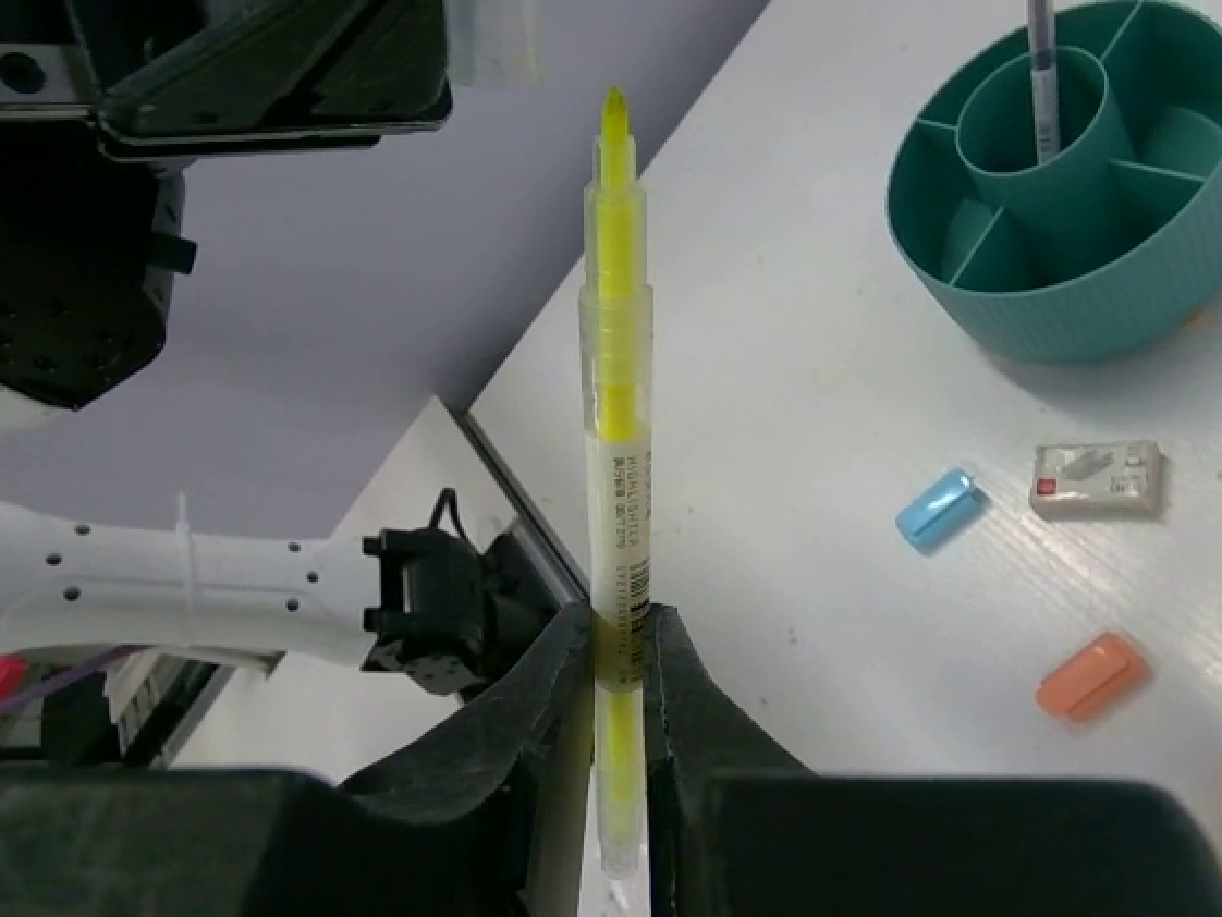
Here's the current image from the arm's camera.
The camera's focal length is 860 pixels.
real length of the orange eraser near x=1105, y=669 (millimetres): 46
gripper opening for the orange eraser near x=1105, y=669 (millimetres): 24
